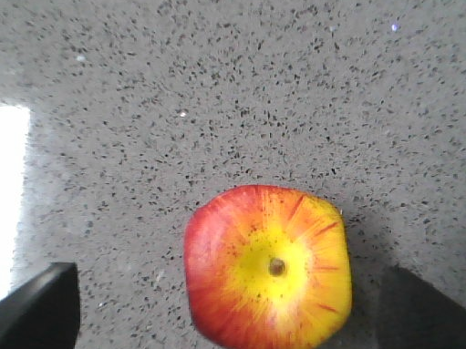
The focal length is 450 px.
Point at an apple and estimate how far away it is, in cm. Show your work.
Pixel: (268, 272)
Edges: (186, 275), (349, 266)
Span in the image = √((349 − 186)² + (275 − 266)²) = 163 px
Real span ≈ 5.7 cm
Depth = focal length × real span ÷ span in the image = 450 × 5.7 ÷ 163 = 15.7 cm
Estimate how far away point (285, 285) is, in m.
0.16
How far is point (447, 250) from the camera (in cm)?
22.1
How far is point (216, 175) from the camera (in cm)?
22.8
